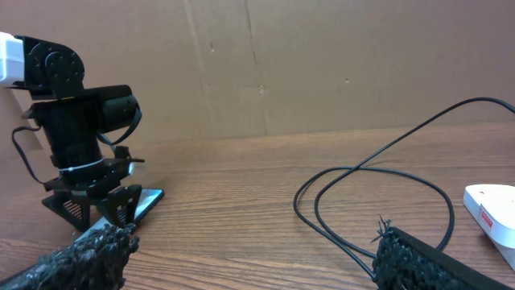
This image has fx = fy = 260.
Query: can u tell if the white adapter at pixel (488,198) is left or right of gripper
Result: Right.
Query: How much further along its pointing direction must the tool tip go to reach the level of the white adapter at pixel (488,198), in inches?
Result: Around 6.7 inches.
